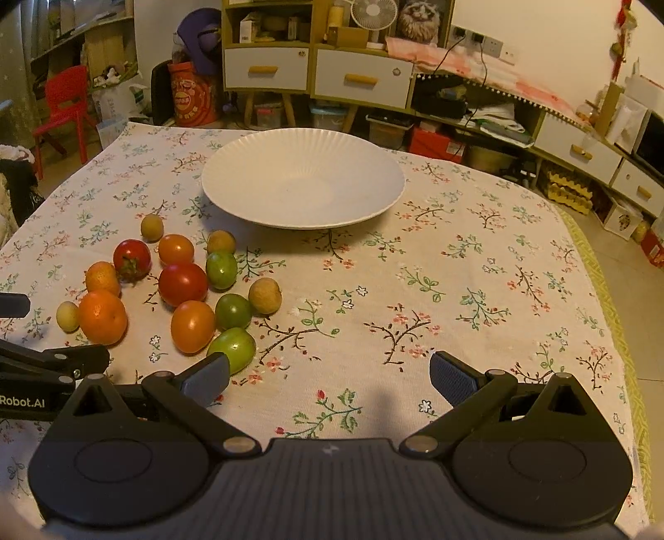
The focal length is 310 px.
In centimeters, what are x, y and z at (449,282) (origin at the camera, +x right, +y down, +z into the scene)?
(10.6, -0.1, 25.9)

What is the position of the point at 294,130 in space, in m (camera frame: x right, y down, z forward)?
(-0.045, -0.195, 0.362)

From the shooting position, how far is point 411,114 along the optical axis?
1.04 metres

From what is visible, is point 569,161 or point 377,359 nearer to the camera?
point 377,359

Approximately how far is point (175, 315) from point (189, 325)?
1.5cm

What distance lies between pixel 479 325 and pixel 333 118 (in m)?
1.17

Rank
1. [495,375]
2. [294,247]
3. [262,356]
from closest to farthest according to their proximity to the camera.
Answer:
[495,375]
[262,356]
[294,247]

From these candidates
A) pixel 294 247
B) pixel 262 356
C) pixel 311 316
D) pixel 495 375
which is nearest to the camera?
pixel 495 375

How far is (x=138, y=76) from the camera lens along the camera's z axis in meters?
1.13

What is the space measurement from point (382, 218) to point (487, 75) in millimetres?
1025

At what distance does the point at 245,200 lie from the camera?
0.960 feet

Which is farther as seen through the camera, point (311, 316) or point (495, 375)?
point (311, 316)

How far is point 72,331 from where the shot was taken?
0.652 feet

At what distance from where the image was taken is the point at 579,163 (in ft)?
3.01

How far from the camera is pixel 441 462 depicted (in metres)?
0.05

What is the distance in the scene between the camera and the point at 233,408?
0.586ft

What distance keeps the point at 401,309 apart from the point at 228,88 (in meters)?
1.28

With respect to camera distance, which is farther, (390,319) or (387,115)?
(387,115)

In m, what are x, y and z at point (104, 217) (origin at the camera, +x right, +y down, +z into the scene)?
(-0.272, -0.079, 0.296)

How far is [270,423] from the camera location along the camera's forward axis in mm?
173

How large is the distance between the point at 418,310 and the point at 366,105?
1078 mm

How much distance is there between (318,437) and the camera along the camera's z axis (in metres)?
0.17

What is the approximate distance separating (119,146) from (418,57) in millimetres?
1002
